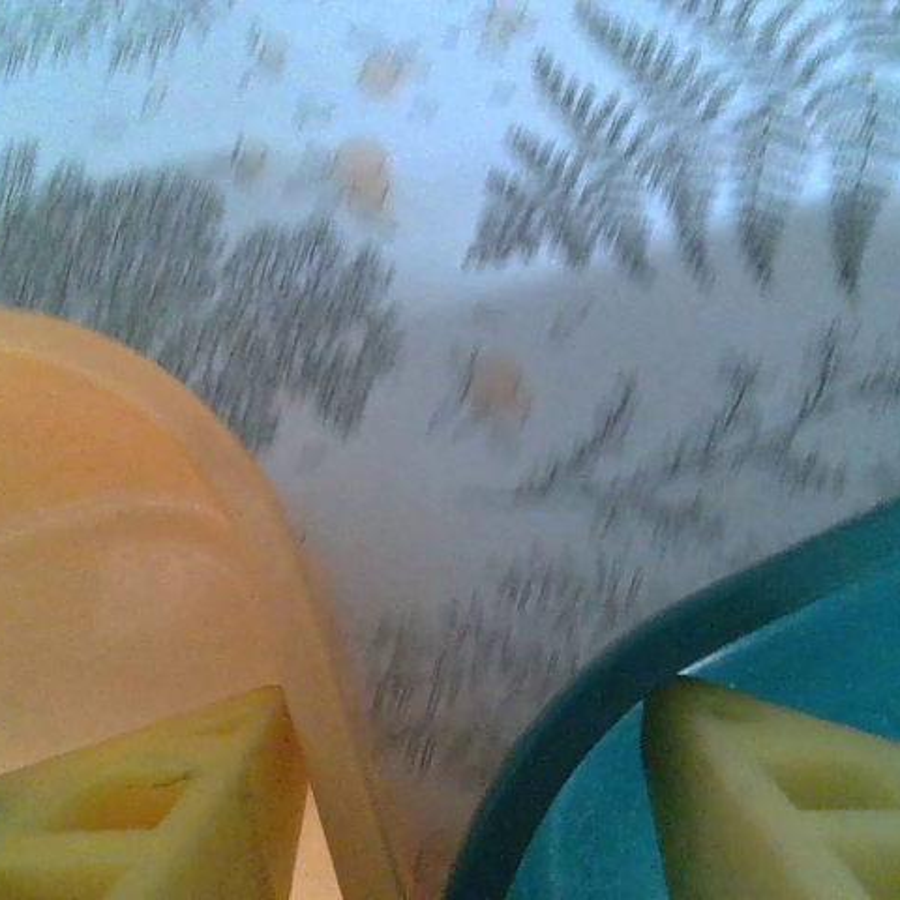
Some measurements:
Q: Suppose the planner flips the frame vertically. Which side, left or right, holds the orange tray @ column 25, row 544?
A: left
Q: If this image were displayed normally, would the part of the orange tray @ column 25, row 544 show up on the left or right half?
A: left
